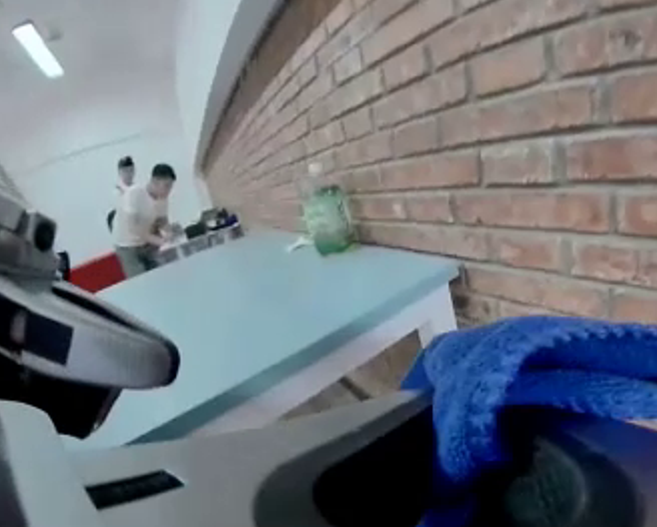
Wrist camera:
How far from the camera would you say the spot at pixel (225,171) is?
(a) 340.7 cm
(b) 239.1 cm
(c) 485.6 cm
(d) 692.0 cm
b

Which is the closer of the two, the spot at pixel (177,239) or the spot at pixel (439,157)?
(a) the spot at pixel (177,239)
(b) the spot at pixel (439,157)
b

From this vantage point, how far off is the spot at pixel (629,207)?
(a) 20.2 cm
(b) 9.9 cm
a

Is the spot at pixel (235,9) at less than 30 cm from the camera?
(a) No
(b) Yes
a

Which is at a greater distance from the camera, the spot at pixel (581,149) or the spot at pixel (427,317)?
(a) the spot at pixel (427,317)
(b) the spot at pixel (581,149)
a

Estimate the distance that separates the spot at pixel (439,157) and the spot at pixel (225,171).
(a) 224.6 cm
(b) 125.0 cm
a

